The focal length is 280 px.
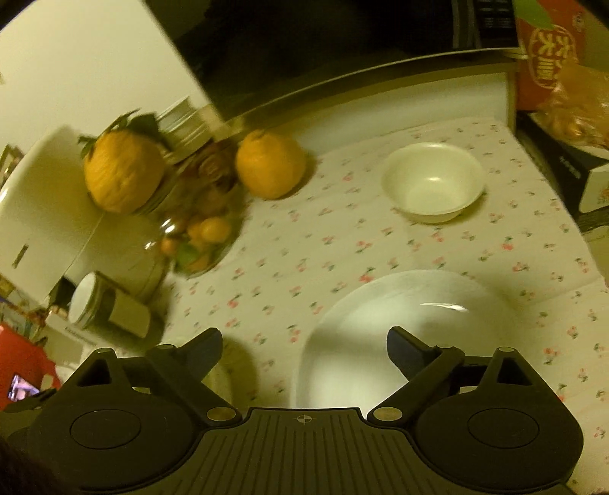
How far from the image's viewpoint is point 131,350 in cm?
30.9

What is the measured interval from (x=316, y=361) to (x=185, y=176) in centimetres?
29.1

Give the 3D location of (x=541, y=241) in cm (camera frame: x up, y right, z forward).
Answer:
(2.1, 23.6, 21.2)

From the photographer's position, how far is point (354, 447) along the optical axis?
4.7cm

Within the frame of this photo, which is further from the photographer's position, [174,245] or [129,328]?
[174,245]

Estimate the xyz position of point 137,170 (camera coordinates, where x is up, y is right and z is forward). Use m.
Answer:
(0.097, -0.176, 0.247)

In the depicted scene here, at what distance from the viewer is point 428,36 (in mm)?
238

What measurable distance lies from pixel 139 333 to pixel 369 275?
28.6 cm

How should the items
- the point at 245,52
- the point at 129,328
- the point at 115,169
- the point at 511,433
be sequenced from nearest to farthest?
the point at 511,433, the point at 115,169, the point at 245,52, the point at 129,328

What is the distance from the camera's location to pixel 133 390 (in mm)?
58

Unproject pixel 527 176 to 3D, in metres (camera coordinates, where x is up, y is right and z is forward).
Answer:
(0.105, 0.268, 0.255)

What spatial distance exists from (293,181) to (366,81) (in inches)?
7.39

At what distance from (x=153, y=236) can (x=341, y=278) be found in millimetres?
246

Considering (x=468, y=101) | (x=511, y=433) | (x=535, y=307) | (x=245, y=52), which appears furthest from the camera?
(x=468, y=101)

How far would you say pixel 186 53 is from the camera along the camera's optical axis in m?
0.26

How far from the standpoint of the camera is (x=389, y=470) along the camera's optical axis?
40 millimetres

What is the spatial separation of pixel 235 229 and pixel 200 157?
120mm

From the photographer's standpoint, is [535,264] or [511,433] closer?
[511,433]

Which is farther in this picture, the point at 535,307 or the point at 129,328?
the point at 129,328

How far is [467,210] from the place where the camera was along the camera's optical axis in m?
0.27

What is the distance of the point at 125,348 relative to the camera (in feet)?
1.00

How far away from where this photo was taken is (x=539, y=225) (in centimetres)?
22.1

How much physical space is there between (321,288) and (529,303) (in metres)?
0.21
